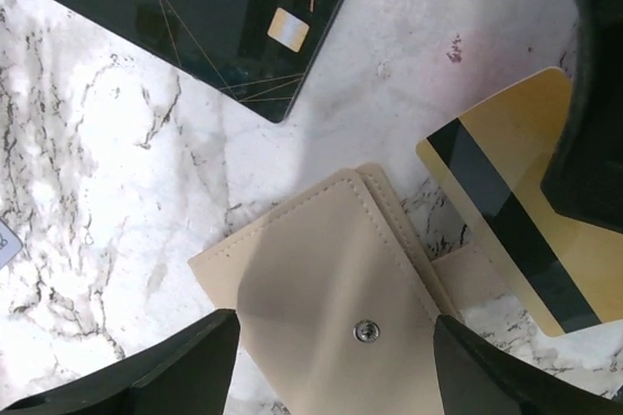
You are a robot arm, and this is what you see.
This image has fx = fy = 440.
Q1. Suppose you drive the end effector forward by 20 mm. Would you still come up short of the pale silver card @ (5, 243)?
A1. yes

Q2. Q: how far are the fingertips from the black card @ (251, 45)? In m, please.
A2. 0.093 m

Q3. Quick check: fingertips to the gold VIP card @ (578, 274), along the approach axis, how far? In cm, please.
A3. 0.6 cm

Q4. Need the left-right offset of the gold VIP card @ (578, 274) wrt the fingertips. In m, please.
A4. 0.079 m to the right

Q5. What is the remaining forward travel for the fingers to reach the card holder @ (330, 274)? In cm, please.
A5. 1.1 cm

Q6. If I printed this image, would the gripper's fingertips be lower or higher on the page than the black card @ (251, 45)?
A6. lower

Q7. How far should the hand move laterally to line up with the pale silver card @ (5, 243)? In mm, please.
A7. 142 mm to the left

